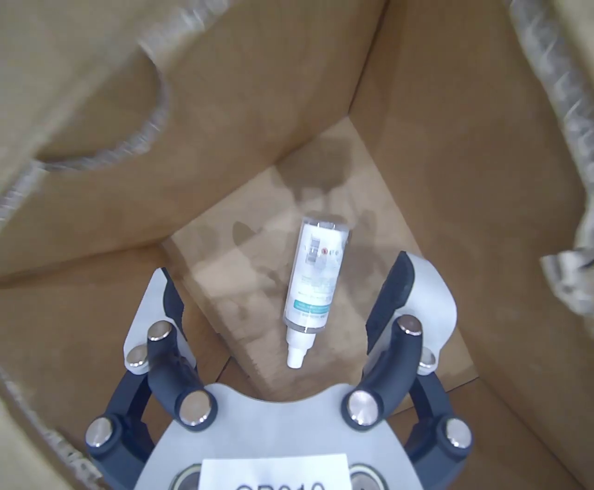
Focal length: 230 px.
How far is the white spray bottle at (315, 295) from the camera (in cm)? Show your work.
True span ≈ 4.0 cm
Opposite edges: (287, 290), (332, 299)
Span in the image = √((332 − 287)² + (299 − 290)²) = 46 px
Depth = focal length × true span / span in the image = 230 × 4.0 / 46 = 20.0 cm
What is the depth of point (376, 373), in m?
0.068
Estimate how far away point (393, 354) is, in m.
0.068
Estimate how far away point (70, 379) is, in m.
0.118
